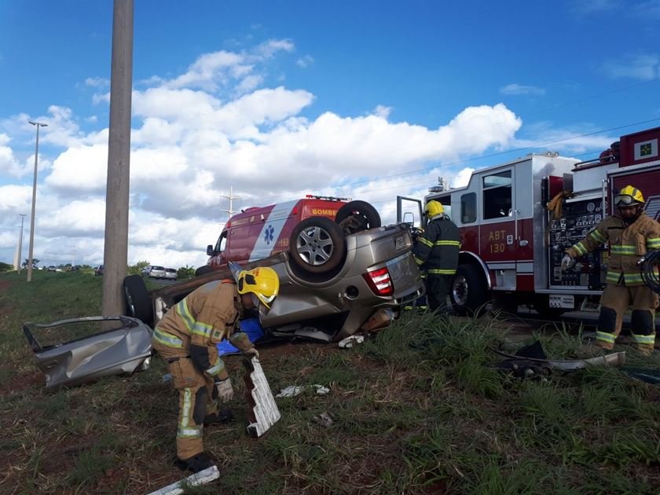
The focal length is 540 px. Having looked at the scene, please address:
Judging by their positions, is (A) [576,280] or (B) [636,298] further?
(A) [576,280]

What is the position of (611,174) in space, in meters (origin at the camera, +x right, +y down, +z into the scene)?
(3.85, -1.00, 7.36)

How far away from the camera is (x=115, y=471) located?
341 cm

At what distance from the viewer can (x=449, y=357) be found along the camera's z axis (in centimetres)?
421

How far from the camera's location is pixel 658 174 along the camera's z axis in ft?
22.9

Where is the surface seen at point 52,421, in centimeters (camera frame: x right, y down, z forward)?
(-221, 139, 429)

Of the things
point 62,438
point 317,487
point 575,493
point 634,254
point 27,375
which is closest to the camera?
point 575,493

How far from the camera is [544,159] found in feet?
28.6

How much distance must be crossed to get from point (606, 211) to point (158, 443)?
6.44 meters

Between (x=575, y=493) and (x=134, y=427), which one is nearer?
(x=575, y=493)

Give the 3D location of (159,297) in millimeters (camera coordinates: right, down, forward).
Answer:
(-2016, 591, 6383)

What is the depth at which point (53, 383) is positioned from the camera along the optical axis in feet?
17.2

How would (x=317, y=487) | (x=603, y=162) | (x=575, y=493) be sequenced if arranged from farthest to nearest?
(x=603, y=162) > (x=317, y=487) > (x=575, y=493)

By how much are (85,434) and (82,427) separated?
77 mm

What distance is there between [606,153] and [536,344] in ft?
16.3

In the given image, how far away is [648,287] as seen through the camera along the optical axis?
506 centimetres

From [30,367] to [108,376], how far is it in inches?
76.7

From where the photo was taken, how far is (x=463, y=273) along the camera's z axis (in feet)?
30.9

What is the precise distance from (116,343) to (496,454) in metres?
4.10

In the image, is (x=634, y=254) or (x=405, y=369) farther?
(x=634, y=254)

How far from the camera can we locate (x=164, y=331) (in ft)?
11.8

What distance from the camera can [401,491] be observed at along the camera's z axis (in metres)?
2.70

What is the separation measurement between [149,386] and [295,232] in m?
1.99
